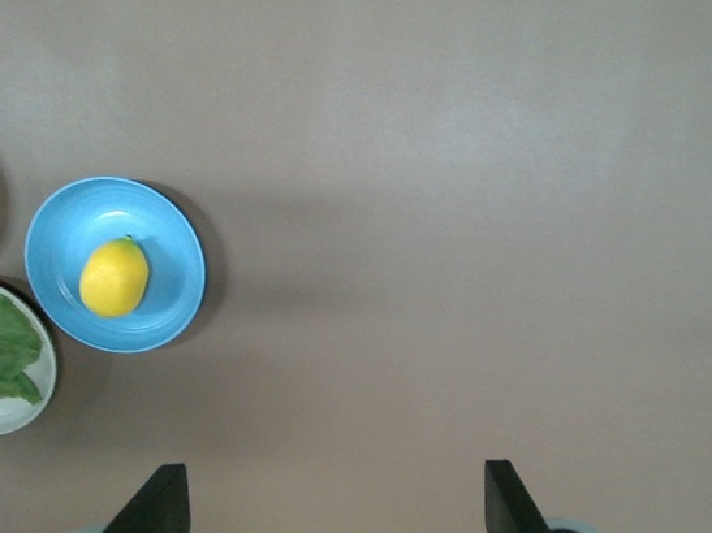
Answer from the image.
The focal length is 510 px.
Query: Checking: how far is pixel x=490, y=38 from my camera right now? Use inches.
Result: The camera sees pixel x=490, y=38 at a depth of 20.8 in.
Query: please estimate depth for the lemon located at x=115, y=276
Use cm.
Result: Relative to the camera, the lemon located at x=115, y=276 sits at a depth of 52.6 cm.
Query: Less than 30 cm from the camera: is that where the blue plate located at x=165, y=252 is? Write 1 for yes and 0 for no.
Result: 0
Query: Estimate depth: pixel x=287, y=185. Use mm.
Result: Pixel x=287, y=185 lies at roughly 566 mm from the camera.
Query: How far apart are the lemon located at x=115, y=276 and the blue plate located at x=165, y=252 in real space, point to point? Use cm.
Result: The straight-line distance between the lemon located at x=115, y=276 and the blue plate located at x=165, y=252 is 6.6 cm.
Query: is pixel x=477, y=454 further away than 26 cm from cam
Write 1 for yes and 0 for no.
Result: 1
